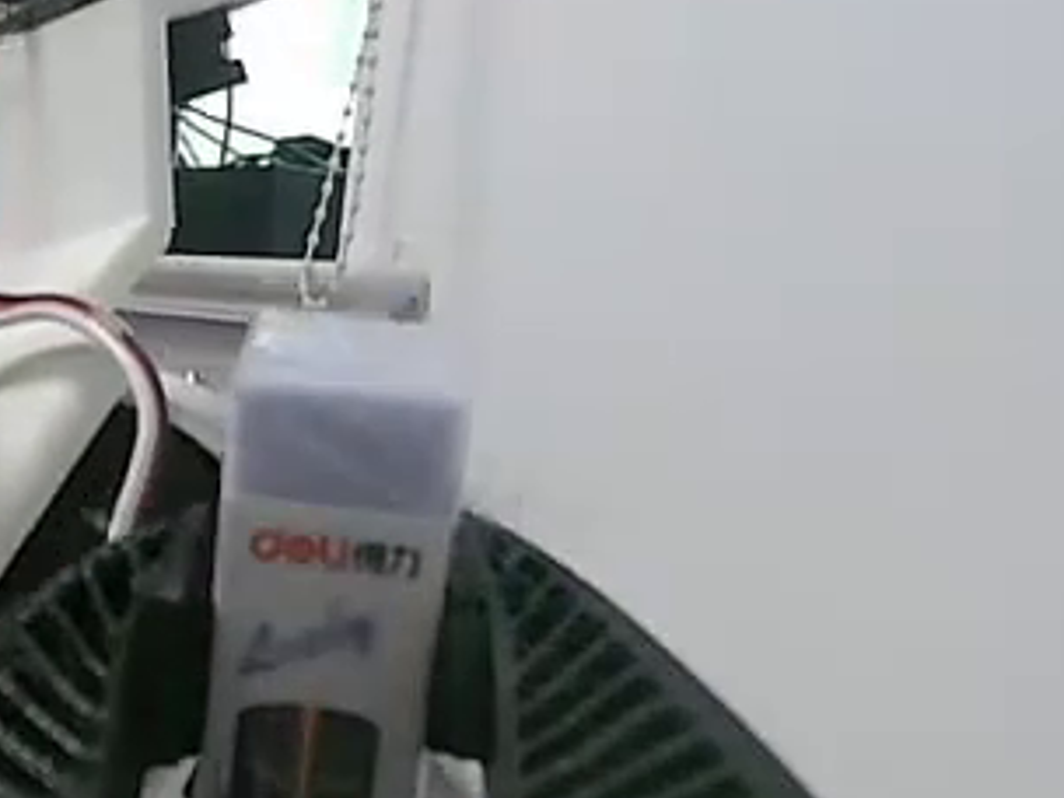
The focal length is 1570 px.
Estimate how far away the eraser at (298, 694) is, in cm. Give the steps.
Physical size ≈ 1.6 cm
Endpoints: (211, 685), (423, 707)
Apparent size = sqrt((423 - 211)^2 + (707 - 685)^2) = 213 px
Depth = focal length * physical size / apparent size = 1570 * 1.6 / 213 = 11.8 cm
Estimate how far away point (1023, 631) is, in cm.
49.7
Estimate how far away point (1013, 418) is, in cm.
51.2
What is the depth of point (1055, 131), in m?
0.52
